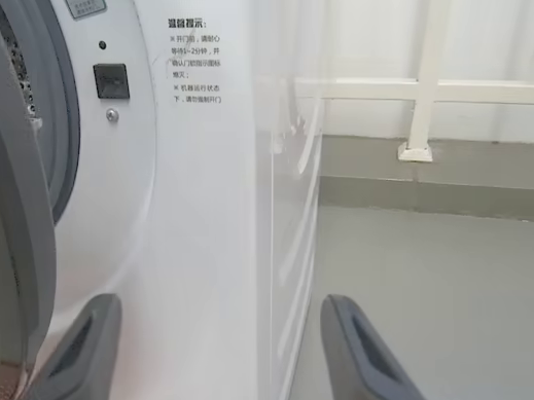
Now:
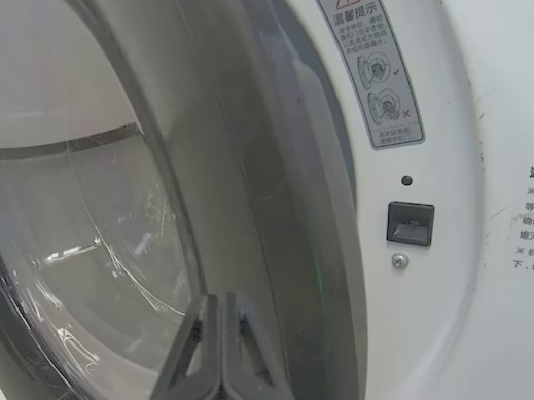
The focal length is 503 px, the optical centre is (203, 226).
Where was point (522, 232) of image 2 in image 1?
[174, 73]
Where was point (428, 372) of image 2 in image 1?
[144, 204]
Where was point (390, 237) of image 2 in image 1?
[101, 94]
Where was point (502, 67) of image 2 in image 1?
out of view
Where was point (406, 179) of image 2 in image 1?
[102, 44]
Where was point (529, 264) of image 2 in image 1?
[184, 98]
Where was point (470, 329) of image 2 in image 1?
[159, 158]
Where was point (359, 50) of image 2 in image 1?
out of view
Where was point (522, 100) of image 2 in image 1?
out of view
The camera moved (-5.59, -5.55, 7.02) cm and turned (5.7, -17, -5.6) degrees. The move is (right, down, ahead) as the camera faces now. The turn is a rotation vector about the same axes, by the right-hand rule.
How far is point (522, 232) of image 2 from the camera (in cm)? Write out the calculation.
In image 1: (174, 73)
Lens distortion: small
Corrected for the turn = (174, 73) rotated by (-5.7, 17, 5.6) degrees = (337, 128)
Shift in x = 337 − 522 = -185 px
Pixels from centre = 337 − 203 = 134 px
Depth = (focal length × move right − pixels from centre × move ahead) ÷ shift = (503 × (-5.59) − 134 × 7.02) ÷ (-185) = (-2811.77 − 940.68) ÷ (-185) = -3752.45 ÷ (-185) = 20.3 cm
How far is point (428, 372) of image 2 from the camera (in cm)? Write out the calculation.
In image 1: (144, 204)
Lens distortion: small
Corrected for the turn = (144, 204) rotated by (-5.7, 17, 5.6) degrees = (294, 256)
Shift in x = 294 − 428 = -134 px
Pixels from centre = 294 − 203 = 91 px
Depth = (focal length × move right − pixels from centre × move ahead) ÷ shift = (503 × (-5.59) − 91 × 7.02) ÷ (-134) = (-2811.77 − 638.82) ÷ (-134) = -3450.59 ÷ (-134) = 25.8 cm
